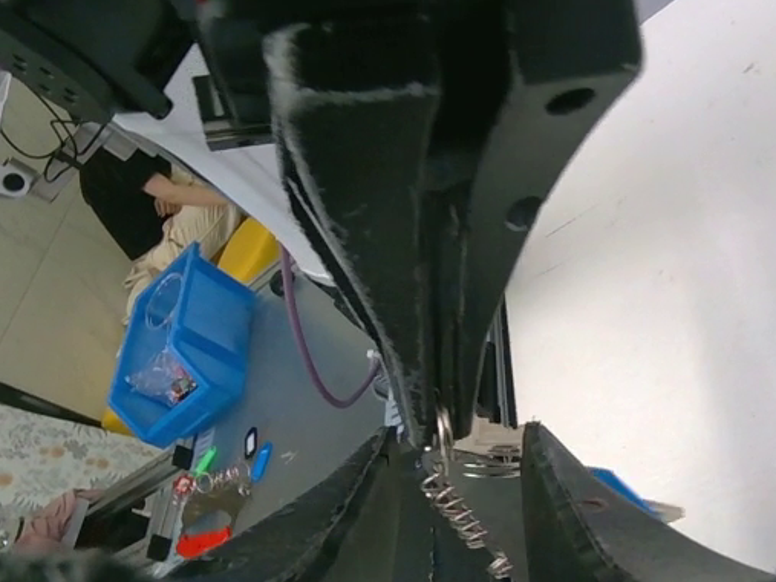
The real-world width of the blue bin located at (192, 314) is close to 24.3 centimetres.
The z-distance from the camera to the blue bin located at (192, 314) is 85.2 centimetres.
